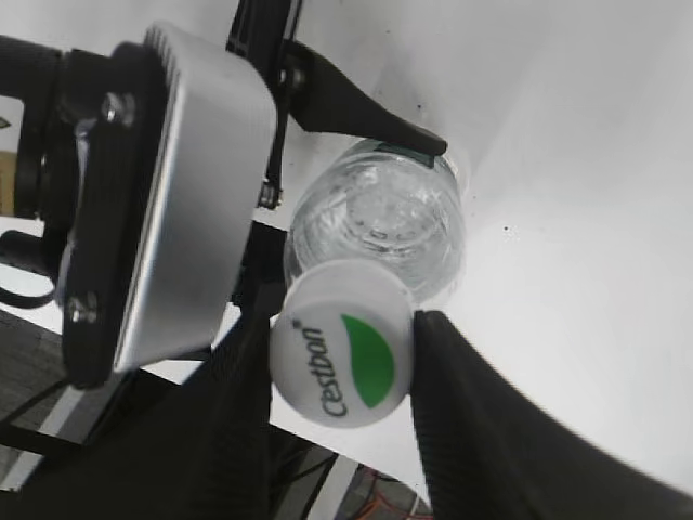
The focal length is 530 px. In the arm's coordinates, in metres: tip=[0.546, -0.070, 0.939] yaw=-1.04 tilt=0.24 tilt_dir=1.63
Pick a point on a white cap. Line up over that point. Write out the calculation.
White cap: pixel (341, 361)
Where the gripper would land: (344, 351)
Gap right in the picture ≈ 0.002 m
Gap up in the picture ≈ 0.006 m
Picture right, in the arm's axes = (cos(yaw), sin(yaw)) = (cos(-1.04), sin(-1.04)) = (0.506, -0.862)
Picture up, in the arm's axes = (-sin(yaw), cos(yaw)) = (0.862, 0.506)
Move = gap right * picture right + gap up * picture up = 0.002 * (0.506, -0.862) + 0.006 * (0.862, 0.506) = (0.006, 0.001) m
New position = tip + move = (0.546, -0.070) + (0.006, 0.001) = (0.552, -0.069) m
Length of the move = sqrt(0.006^2 + 0.001^2) = 0.006 m
Lined up before moving (within 0.02 m)? 0.006 < 0.02, so yes
